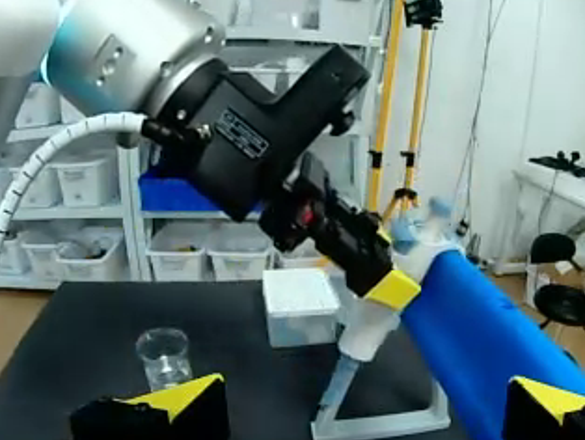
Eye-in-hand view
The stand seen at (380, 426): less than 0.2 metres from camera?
no
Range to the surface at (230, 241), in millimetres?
2166
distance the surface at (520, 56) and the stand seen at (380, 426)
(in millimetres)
2677
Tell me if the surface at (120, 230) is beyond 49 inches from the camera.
yes
